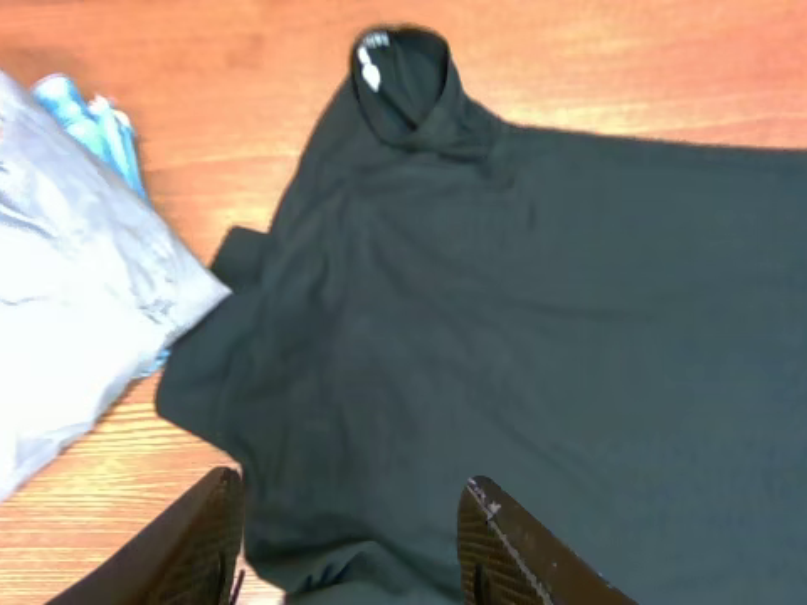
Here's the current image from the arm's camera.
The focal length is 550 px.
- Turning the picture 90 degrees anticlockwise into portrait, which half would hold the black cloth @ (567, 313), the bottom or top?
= top
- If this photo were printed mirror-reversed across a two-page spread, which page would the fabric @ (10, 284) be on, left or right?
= right
